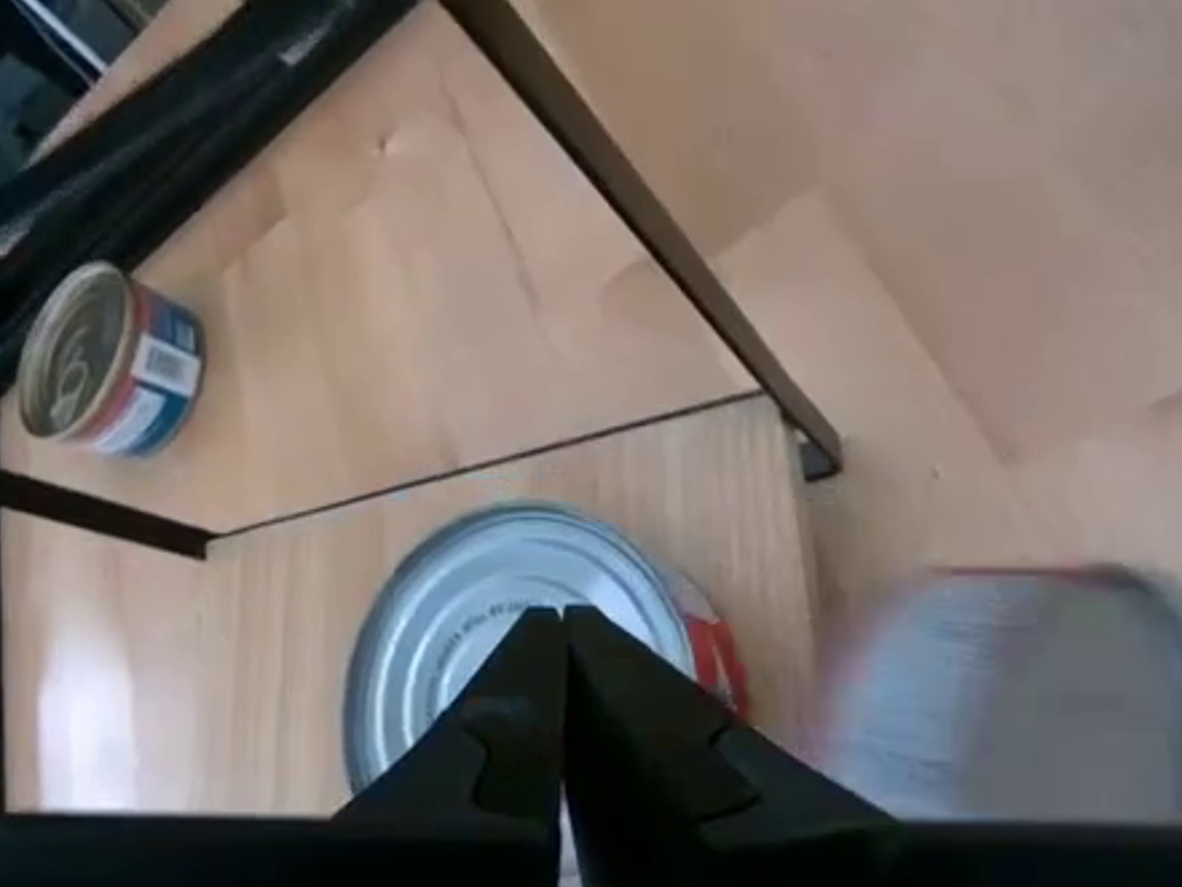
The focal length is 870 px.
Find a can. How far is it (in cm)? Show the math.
Location: (113, 355)
Edges: (90, 448), (134, 282)
Size in pixels = sqrt((134 - 90)^2 + (448 - 282)^2) = 172 px
Real size ≈ 7.5 cm
Distance = focal length * real size / size in pixels = 870 * 7.5 / 172 = 37.9 cm
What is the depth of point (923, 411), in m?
0.217
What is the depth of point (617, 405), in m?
0.269
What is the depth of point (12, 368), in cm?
50.2
